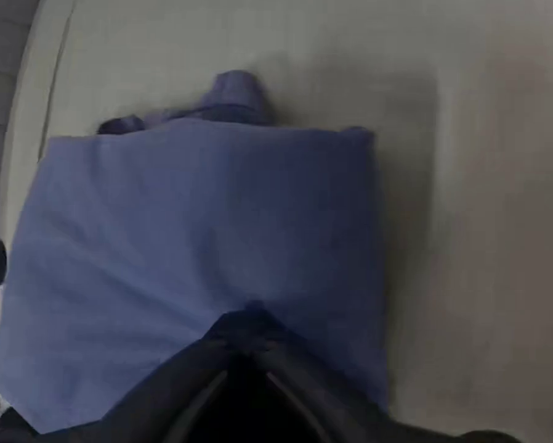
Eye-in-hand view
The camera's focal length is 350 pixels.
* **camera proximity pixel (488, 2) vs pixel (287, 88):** Pixel (488, 2)
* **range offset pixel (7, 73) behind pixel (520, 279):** 62.1 cm
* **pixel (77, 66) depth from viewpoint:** 28.0 cm
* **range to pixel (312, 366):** 7.8 cm
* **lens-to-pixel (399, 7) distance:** 8.9 cm
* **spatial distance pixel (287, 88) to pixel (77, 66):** 27.6 cm
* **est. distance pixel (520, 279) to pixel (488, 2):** 7.3 cm
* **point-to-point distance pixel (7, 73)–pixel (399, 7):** 102.4 cm
